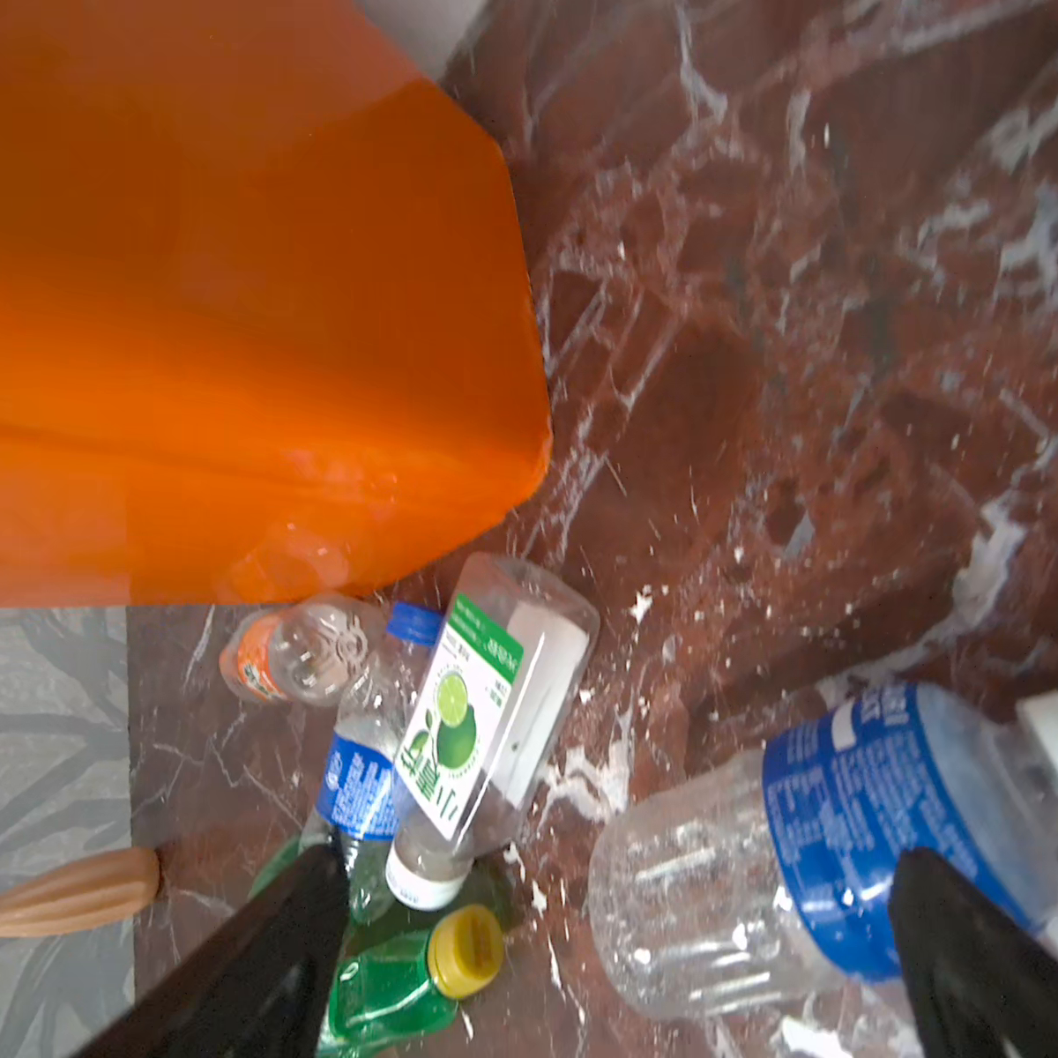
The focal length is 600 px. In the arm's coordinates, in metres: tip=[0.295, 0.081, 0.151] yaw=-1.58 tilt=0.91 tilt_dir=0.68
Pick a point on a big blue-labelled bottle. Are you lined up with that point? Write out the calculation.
Big blue-labelled bottle: at (848, 806)
Going straight down, the gripper lands at: (801, 784)
Offset right in the picture ≈ 0.012 m
Offset up in the picture ≈ -0.004 m
Picture right, in the arm's axes = (cos(yaw), sin(yaw)) = (cos(-1.58), sin(-1.58)) = (-0.009, -1.000)
Picture up, in the arm's axes = (-sin(yaw), cos(yaw)) = (1.000, -0.009)
Move = offset right · picture right + offset up · picture up = 0.012 · (-0.009, -1.000) + (-0.004) · (1.000, -0.009) = (-0.004, -0.012) m
Goal = tip + move = (0.295, 0.081) + (-0.004, -0.012) = (0.291, 0.069) m
Length of the move = √((-0.004)² + (-0.012)²) = 0.013 m
Lined up (within 0.02 m)? 0.013 < 0.02, so yes
